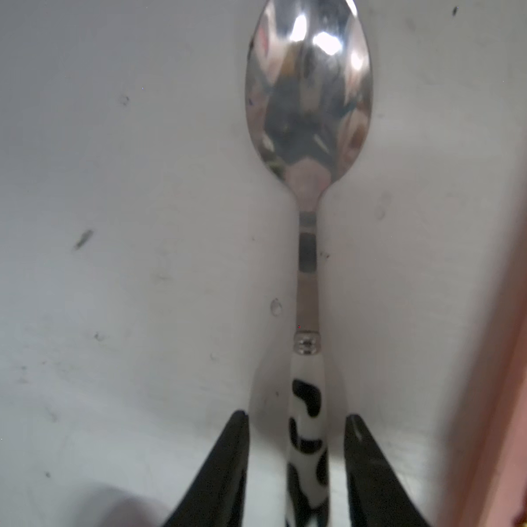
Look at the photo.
sideways + vertical offset from gripper axis to the spoon

right by 0.3 cm and up by 9.4 cm

how far ahead of the gripper tips is the spoon along its axis

3.7 cm

